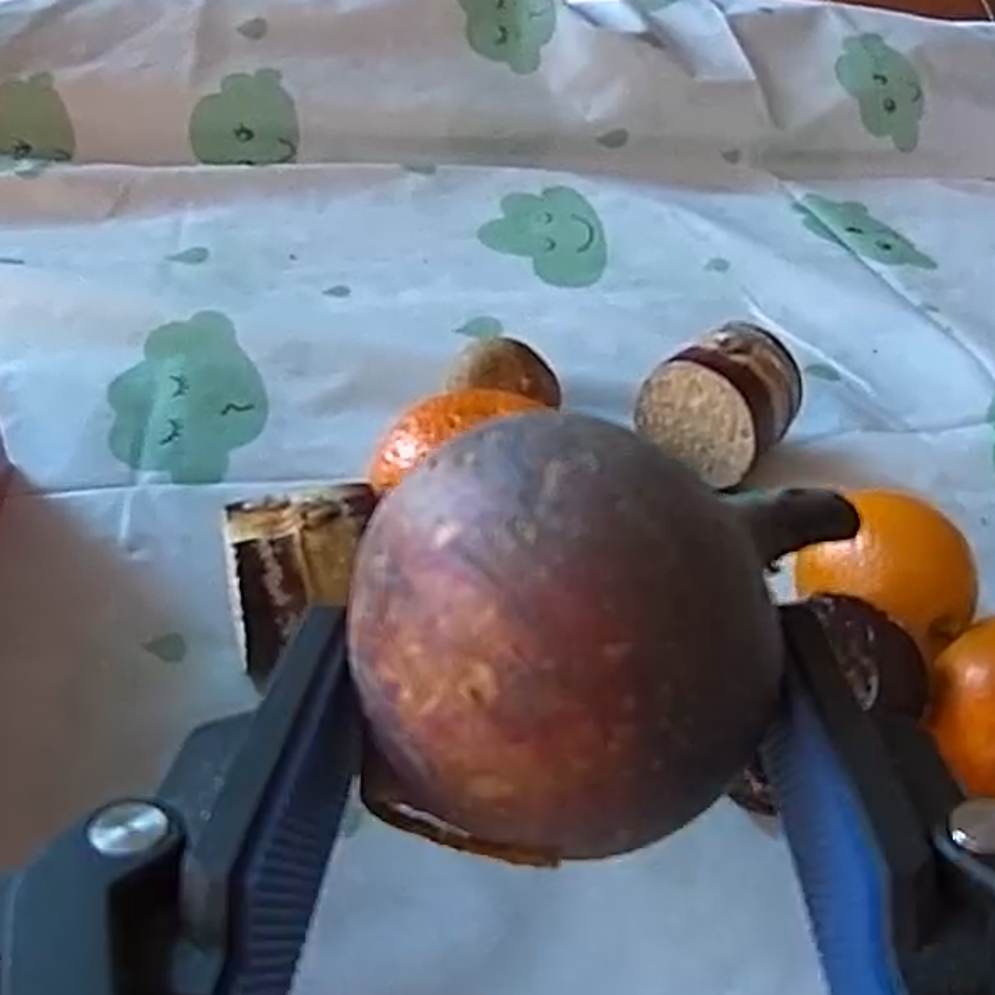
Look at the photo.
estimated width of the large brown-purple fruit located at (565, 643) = 4.4 cm.
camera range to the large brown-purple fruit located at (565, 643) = 8.9 cm.
